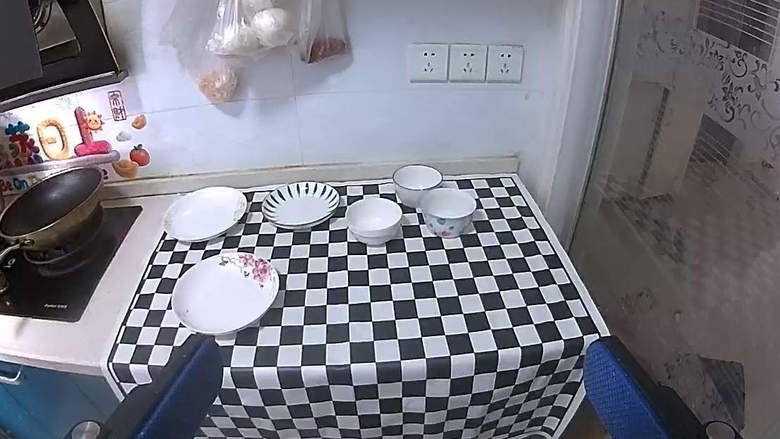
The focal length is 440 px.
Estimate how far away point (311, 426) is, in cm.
69.0
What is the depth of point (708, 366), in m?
0.523
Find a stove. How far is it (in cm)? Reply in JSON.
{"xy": [44, 283], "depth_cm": 71.3}
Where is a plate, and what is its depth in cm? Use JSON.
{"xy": [223, 293], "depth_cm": 74.4}
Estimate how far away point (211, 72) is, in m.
0.848
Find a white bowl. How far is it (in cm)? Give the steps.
Pixel: (372, 220)
Edges: (347, 220), (401, 220)
Size in pixels = 401 - 347 = 54 px
Real size: about 11.5 cm
Distance = focal length * real size / size in pixels = 440 * 11.5 / 54 = 93.7 cm
